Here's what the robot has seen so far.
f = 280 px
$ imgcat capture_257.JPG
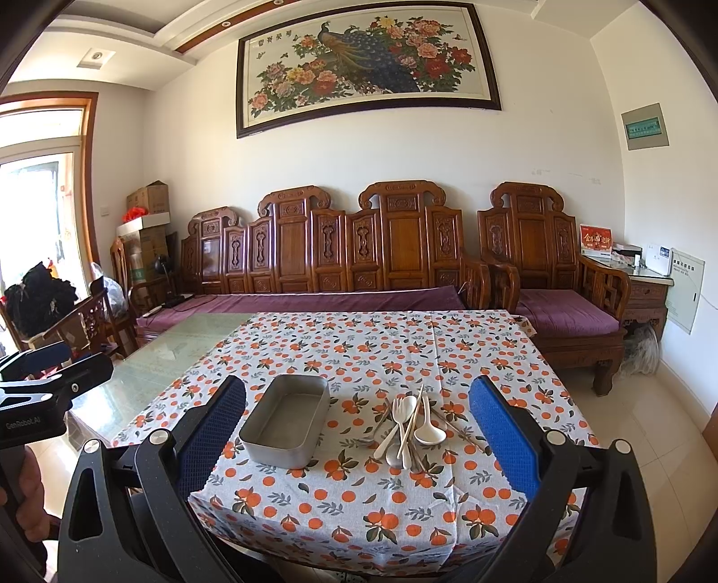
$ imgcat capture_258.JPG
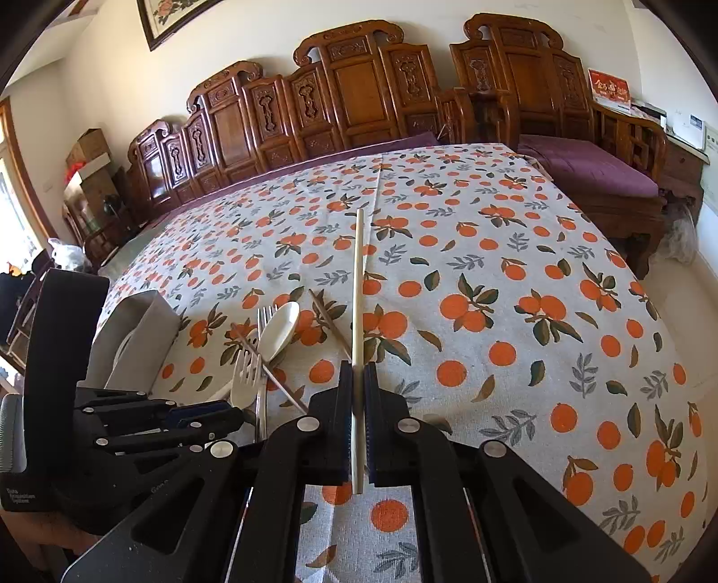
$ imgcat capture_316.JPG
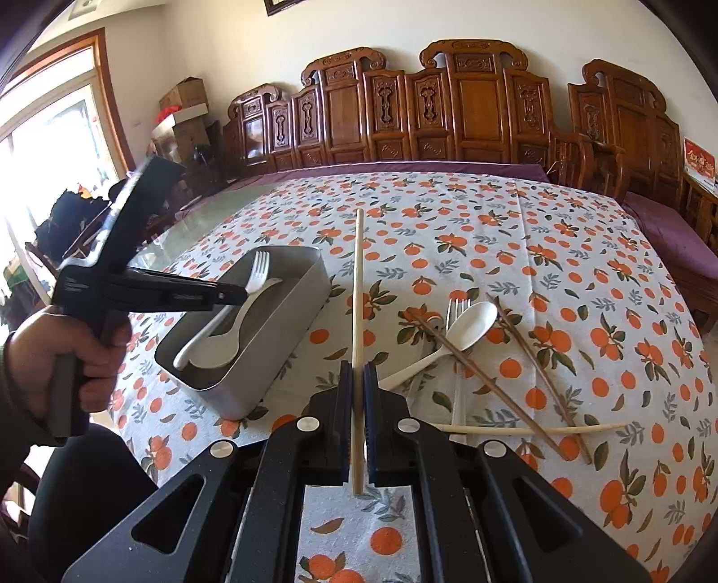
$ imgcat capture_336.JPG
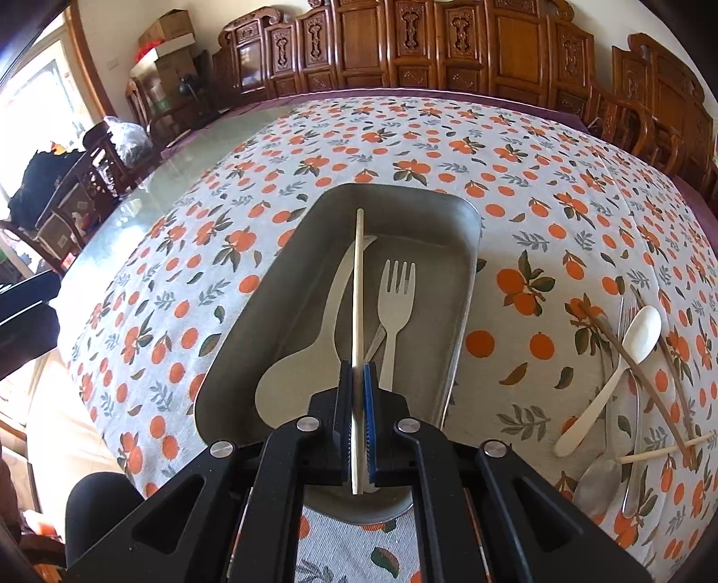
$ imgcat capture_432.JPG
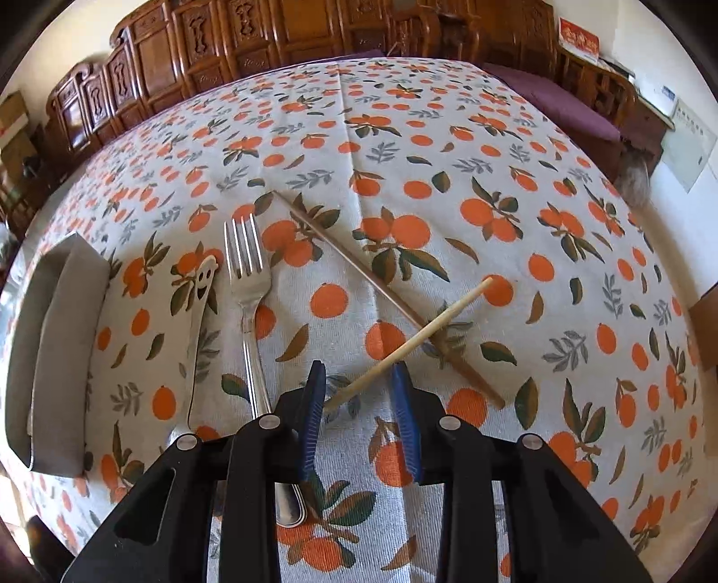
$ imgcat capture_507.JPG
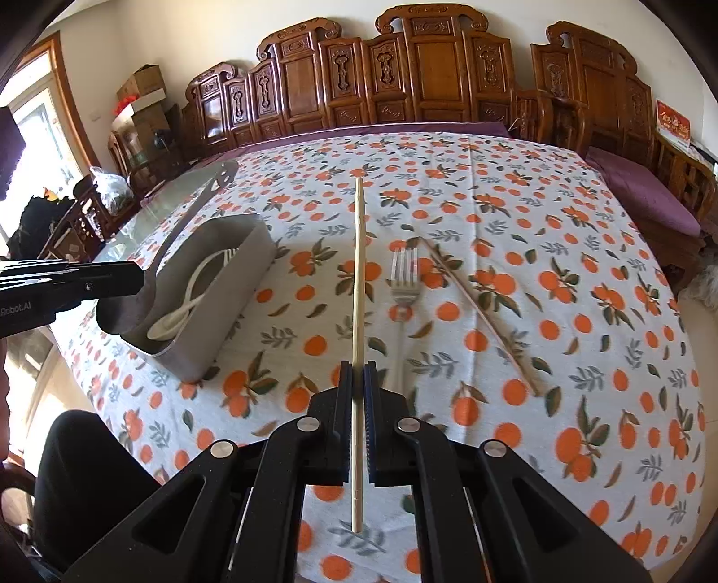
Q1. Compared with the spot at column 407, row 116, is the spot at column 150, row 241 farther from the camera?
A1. No

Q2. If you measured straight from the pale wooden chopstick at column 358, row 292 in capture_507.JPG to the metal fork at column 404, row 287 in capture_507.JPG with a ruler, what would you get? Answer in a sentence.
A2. They're about 0.13 metres apart.

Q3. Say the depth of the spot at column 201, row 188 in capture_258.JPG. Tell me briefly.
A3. About 1.35 metres from the camera.

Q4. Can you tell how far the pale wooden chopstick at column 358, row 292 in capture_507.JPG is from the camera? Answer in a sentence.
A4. I'd estimate 0.13 metres.

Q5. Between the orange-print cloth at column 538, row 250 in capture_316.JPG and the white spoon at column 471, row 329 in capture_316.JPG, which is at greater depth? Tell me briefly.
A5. The orange-print cloth, I'd say.

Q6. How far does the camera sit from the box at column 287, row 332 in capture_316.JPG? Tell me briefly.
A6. Approximately 0.26 metres.

